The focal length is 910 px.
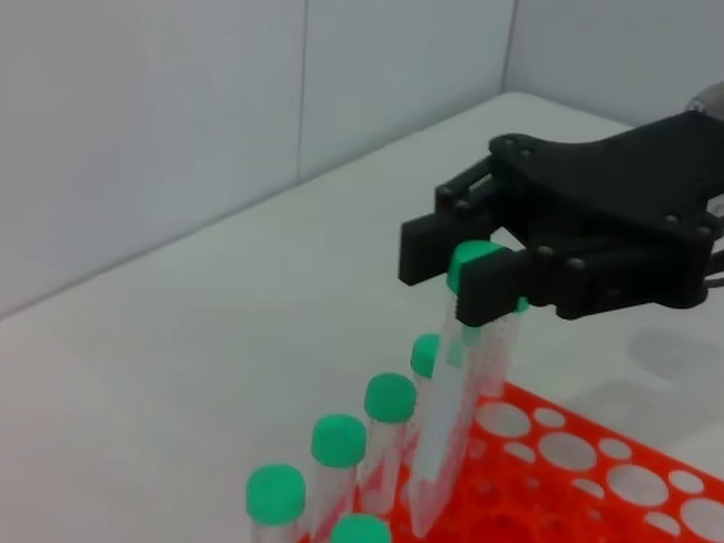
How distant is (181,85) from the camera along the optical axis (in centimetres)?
65.1

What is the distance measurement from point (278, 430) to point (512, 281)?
259mm

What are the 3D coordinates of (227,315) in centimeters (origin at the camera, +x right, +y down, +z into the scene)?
(-9.2, 3.0, 62.2)

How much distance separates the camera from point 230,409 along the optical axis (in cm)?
53.8

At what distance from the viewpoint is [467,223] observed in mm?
333

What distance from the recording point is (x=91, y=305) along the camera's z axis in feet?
2.021

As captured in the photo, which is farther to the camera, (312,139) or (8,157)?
(312,139)

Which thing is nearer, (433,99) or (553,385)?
(553,385)

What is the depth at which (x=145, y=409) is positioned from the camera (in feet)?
1.739

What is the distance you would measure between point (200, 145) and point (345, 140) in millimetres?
196

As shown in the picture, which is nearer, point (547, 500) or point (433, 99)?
point (547, 500)

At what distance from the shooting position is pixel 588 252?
0.991ft

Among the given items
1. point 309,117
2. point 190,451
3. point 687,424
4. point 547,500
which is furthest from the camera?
point 309,117

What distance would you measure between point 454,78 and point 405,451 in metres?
0.662

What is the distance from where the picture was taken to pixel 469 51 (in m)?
0.996

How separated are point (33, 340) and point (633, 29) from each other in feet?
2.340

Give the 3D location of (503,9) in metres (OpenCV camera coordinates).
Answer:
(0.158, -0.292, 1.029)

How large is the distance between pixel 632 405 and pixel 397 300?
0.590 feet

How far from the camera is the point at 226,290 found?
65.0 centimetres

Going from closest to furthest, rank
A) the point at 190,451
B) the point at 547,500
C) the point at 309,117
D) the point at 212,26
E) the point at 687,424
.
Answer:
the point at 547,500, the point at 190,451, the point at 687,424, the point at 212,26, the point at 309,117

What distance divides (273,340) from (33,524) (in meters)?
0.200

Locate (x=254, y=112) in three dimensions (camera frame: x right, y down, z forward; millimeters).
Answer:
(-85, -126, 729)

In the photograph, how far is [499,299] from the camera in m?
0.304
